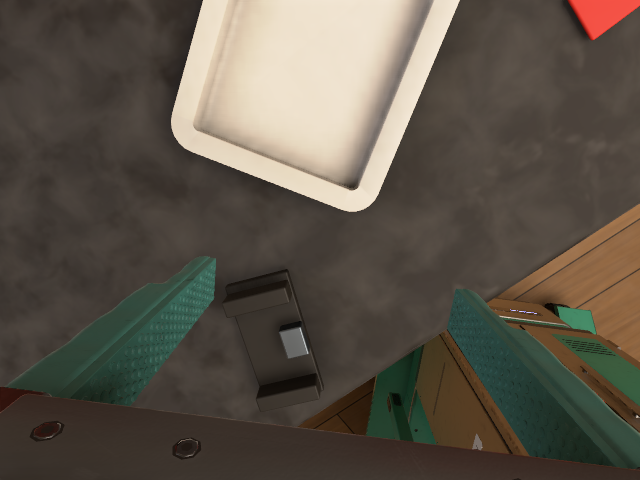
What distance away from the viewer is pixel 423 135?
0.328 metres

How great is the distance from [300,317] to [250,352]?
0.062 metres

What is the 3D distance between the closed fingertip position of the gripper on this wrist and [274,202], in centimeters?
16.1

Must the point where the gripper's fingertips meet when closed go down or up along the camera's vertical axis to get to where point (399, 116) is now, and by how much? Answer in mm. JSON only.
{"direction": "up", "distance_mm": 127}

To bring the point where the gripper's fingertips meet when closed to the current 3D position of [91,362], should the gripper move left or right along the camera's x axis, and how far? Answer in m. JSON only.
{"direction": "left", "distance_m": 0.069}

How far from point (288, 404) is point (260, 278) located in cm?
12.2

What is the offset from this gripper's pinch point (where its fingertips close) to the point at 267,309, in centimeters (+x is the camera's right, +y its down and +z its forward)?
(-5.7, 3.7, 15.3)

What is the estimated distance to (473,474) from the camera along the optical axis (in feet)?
0.220

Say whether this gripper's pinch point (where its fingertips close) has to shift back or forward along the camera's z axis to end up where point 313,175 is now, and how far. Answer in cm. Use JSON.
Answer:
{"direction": "forward", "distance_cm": 10.9}

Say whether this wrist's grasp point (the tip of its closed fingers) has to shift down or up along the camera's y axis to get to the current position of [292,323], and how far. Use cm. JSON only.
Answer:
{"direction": "down", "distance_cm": 5.0}

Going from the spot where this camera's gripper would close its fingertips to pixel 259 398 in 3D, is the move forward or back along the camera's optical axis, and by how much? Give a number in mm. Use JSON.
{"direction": "forward", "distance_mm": 151}

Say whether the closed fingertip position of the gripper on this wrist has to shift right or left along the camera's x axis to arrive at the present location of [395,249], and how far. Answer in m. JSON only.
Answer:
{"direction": "right", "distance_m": 0.063}

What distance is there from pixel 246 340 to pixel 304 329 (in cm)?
5.8

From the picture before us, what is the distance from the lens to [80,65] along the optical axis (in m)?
0.324

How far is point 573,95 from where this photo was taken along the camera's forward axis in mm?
317

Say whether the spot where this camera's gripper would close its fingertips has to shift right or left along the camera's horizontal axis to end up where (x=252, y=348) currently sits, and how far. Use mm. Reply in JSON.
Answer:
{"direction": "left", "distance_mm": 73}

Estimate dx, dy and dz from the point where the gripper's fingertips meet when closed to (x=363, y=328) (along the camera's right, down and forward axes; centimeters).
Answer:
(3.5, 5.8, 16.5)

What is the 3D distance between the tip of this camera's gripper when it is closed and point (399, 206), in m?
0.162

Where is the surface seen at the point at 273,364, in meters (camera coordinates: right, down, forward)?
(-0.046, 0.122, 0.372)

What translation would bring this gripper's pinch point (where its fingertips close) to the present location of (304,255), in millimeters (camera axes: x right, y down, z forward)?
(-22, -15, 150)
